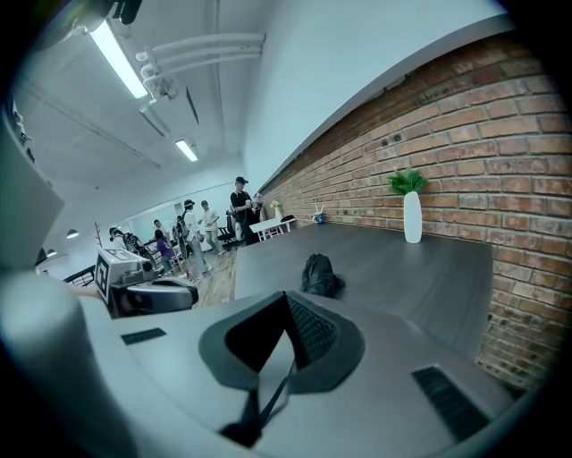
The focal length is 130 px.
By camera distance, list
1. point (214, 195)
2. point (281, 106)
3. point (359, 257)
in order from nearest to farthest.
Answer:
point (359, 257) → point (281, 106) → point (214, 195)

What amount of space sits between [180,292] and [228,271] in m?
2.729

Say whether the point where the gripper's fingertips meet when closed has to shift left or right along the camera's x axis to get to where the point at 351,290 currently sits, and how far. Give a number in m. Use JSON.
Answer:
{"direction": "right", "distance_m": 0.194}

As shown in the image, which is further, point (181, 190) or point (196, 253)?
point (181, 190)

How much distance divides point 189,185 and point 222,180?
3.838ft

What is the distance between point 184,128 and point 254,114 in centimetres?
165.5

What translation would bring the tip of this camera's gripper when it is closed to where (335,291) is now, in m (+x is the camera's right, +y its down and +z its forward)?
(0.151, 0.143, 0.253)

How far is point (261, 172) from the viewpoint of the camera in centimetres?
238.4

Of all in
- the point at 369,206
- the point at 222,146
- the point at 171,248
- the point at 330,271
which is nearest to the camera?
the point at 330,271

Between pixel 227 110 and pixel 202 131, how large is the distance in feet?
2.942

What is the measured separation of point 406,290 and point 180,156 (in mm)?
5484

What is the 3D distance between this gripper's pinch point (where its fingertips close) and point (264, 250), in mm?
792

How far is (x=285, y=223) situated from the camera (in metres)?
1.879

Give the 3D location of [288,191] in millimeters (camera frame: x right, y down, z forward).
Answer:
(24, -461, 1881)

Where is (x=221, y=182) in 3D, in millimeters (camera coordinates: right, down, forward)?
(-2230, -1415, 4242)

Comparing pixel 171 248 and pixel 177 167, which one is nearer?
pixel 171 248

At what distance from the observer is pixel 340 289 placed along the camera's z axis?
0.361 m

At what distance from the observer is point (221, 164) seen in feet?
13.637

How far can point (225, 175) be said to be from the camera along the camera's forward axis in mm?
4255

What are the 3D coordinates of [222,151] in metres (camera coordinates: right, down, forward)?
(-2.196, -2.514, 4.087)

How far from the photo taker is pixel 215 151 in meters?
3.874

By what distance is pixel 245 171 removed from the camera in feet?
14.486

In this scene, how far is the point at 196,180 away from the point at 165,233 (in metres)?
2.022

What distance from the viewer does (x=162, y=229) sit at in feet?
9.523

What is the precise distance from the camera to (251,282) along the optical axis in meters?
0.531

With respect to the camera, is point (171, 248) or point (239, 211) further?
point (171, 248)

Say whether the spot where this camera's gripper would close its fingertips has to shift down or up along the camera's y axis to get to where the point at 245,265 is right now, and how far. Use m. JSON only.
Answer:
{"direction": "down", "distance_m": 0.178}
